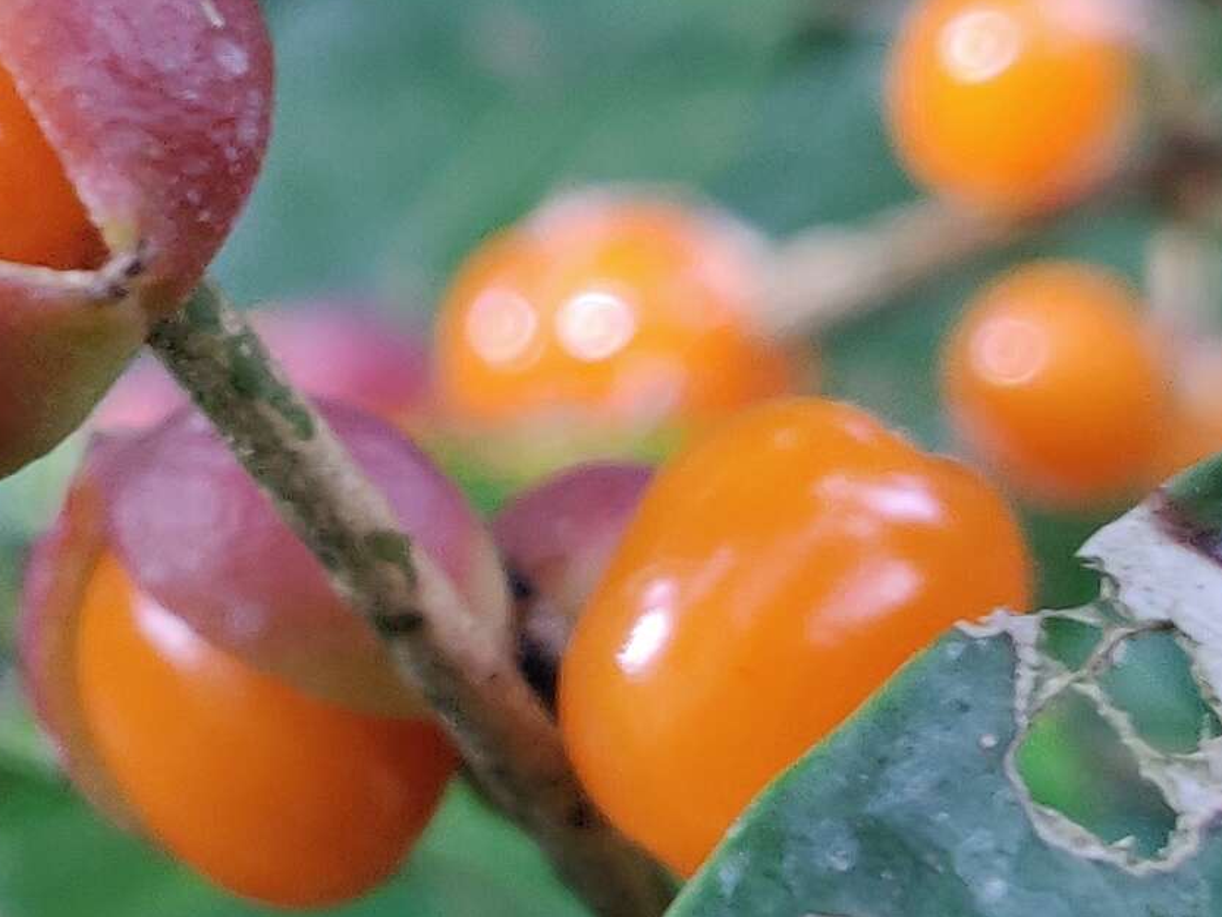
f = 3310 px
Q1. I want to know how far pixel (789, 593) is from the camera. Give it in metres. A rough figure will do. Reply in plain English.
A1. Its depth is about 0.08 metres.

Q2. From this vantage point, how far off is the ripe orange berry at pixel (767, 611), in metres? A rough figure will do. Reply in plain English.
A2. That's 0.08 metres.

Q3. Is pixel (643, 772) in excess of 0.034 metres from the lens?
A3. Yep

